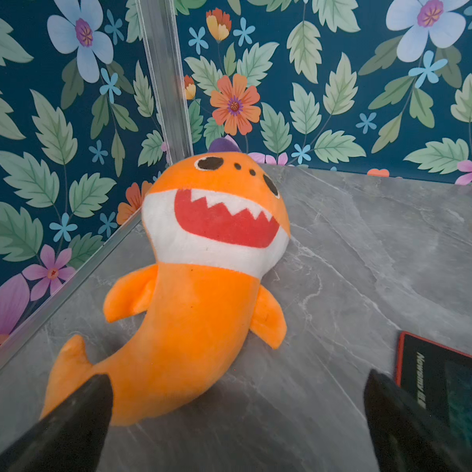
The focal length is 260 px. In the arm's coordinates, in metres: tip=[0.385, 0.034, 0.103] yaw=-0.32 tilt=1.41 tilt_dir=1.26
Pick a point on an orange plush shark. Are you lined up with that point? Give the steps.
Orange plush shark: at (201, 277)
Going straight down, the gripper lands at: (252, 468)
Gap right in the image ≈ -0.031 m
Gap up in the image ≈ 0.077 m
Image right, in the arm's axes = (cos(yaw), sin(yaw)) = (cos(-0.32), sin(-0.32)) = (0.949, -0.315)
Image up, in the arm's axes = (-sin(yaw), cos(yaw)) = (0.315, 0.949)
Move = gap right · image right + gap up · image up = -0.031 · (0.949, -0.315) + 0.077 · (0.315, 0.949) = (-0.005, 0.083) m
Target = tip + move = (0.385, 0.034) + (-0.005, 0.083) = (0.380, 0.117) m
Length of the move = √((-0.005)² + 0.083²) = 0.083 m
Lined up (within 0.02 m)? 0.083 ≥ 0.02, so no
